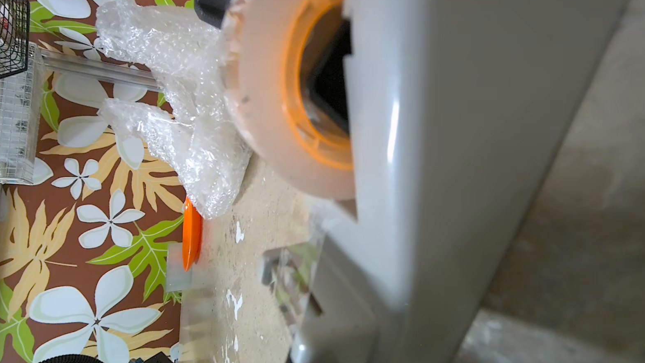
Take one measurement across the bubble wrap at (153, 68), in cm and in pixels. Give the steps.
Real size ~ 18.4 cm
Edge pixels: (97, 13), (248, 160)
Size in the image = sqrt((248 - 97)**2 + (160 - 13)**2) = 211 px
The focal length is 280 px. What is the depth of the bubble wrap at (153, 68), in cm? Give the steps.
Depth = focal length * real size / size in the image = 280 * 18.4 / 211 = 24.4 cm
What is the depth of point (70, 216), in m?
0.690
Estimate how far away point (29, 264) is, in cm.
64.5
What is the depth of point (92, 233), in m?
0.709
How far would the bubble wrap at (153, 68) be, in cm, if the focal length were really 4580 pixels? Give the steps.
Depth = focal length * real size / size in the image = 4580 * 18.4 / 211 = 399.4 cm
